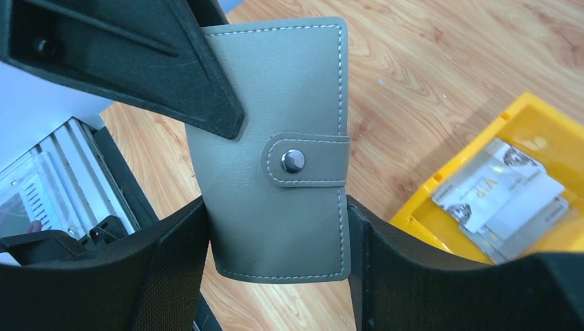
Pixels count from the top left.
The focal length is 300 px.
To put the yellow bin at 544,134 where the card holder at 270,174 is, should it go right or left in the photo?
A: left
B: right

A

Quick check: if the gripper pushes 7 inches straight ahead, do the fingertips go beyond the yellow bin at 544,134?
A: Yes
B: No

A

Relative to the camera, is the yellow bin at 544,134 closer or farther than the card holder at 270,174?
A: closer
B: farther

B

